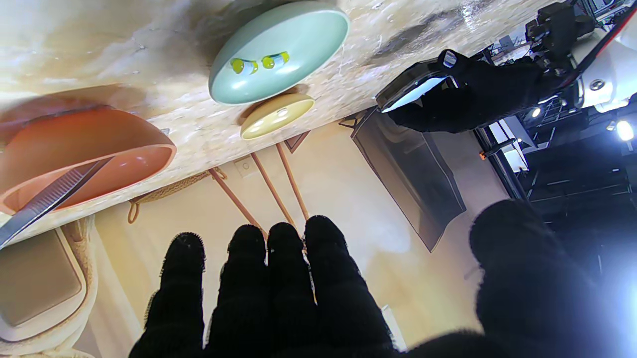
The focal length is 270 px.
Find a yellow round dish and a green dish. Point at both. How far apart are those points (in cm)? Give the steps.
Yellow round dish: at (284, 108), depth ≈ 32.0 cm
Green dish: at (288, 41), depth ≈ 18.9 cm
Offset in the image plane ≈ 1.9 cm
Depth offset = 32.0 - 18.9 = 13.1 cm
Total distance = sqrt(offset in the image plane^2 + depth offset^2) = sqrt(1.9^2 + 13.1^2) = 13.2 cm
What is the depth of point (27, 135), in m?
0.132
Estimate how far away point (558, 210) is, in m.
3.459
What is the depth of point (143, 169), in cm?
21.3
